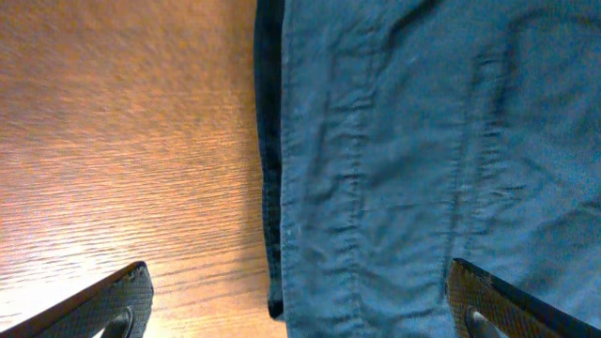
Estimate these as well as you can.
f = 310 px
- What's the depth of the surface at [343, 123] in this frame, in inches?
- 7 inches.
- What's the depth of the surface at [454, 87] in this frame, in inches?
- 7 inches.
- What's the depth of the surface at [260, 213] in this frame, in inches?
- 7 inches.
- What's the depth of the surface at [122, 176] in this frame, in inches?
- 6 inches.
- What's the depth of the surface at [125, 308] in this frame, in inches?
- 3 inches.
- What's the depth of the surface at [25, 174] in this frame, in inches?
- 6 inches.
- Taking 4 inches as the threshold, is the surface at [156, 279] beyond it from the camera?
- Yes.
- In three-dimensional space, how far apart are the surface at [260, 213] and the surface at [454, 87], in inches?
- 5 inches.
